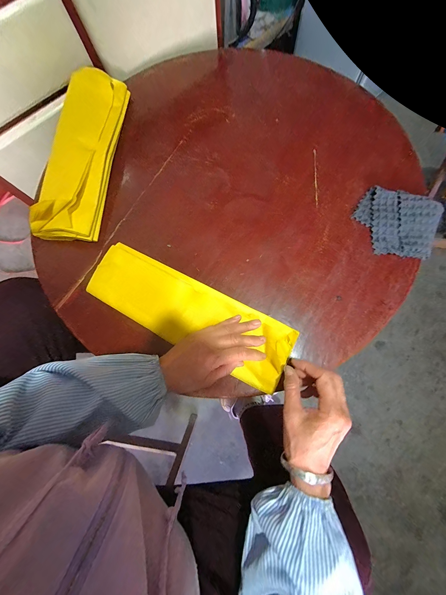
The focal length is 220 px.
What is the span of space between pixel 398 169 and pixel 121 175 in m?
0.54

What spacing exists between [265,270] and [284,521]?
332 millimetres

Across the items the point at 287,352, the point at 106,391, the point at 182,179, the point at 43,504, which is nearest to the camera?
the point at 43,504

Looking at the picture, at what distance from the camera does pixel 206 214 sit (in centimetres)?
43.1

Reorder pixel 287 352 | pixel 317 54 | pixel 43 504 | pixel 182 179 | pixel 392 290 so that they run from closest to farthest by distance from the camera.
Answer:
pixel 43 504, pixel 287 352, pixel 392 290, pixel 182 179, pixel 317 54

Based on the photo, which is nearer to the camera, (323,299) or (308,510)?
(308,510)

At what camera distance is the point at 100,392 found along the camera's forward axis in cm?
28.8

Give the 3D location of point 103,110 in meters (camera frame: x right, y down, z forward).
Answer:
(-0.236, -0.370, 0.442)

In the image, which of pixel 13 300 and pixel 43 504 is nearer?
pixel 43 504

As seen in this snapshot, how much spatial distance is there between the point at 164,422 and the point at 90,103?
89.1 cm

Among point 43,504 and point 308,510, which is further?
point 308,510

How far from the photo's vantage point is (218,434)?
804 mm

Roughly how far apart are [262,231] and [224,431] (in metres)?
0.72

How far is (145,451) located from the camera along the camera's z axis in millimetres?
657

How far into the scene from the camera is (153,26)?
0.55m

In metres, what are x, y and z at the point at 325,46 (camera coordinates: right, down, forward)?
(0.427, -1.049, 0.935)

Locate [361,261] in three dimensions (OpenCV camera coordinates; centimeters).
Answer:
(24.4, -6.3, 39.3)

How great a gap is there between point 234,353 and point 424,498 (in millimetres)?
960

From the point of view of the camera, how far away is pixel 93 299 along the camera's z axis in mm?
412

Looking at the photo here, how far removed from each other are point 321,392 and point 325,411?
0.070 feet

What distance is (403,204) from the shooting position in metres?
0.39

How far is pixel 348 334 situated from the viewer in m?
0.37

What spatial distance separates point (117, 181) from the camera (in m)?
0.45
